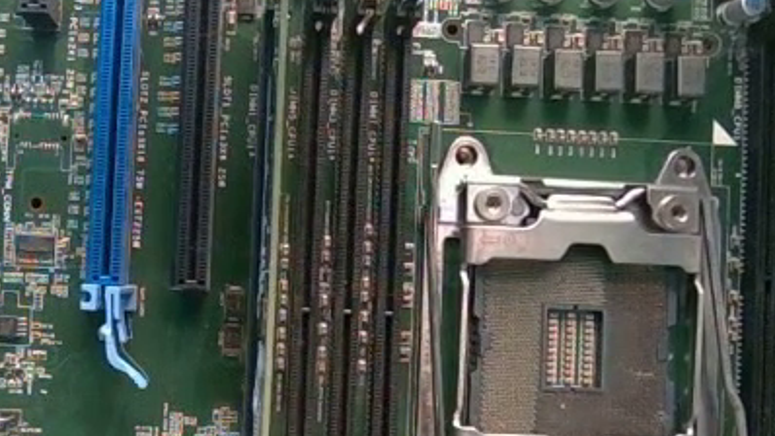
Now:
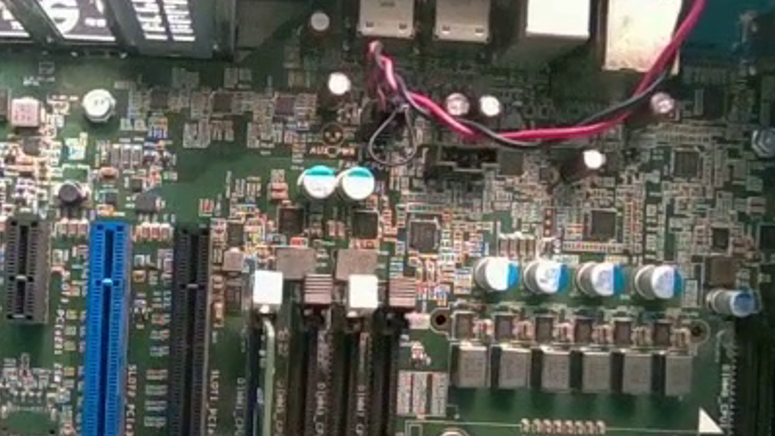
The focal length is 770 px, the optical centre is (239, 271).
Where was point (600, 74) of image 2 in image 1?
out of view
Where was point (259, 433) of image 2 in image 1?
[272, 137]
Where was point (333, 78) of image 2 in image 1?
out of view
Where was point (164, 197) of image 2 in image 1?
out of view
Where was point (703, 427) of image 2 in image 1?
[717, 139]
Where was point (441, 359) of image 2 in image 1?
[453, 67]
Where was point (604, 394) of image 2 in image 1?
[617, 98]
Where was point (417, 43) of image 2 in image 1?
out of view
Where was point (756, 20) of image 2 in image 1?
out of view
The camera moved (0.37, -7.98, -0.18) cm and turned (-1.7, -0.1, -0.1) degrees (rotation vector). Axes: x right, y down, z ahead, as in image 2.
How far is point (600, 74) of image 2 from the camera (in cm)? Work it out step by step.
Same point in image 1: out of view, so can't triangulate
Depth ≈ 17.3 cm
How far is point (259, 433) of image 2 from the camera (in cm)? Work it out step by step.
Same point in image 1: (272, 137)
Lens distortion: small
Corrected for the turn = (272, 137) rotated by (1.7, 0.1, 0.1) degrees = (274, 113)
Shift in y = 113 − 433 = -320 px
Pixels from centre = 113 − 271 = -158 px
Depth = (focal length × move down − pixels from centre × move ahead) / shift = (770 × (-7.98) − (-158) × (-0.18)) / (-320) = (-6144.6 − 28.44) / (-320) = -6173.04 / (-320) = 19.3 cm
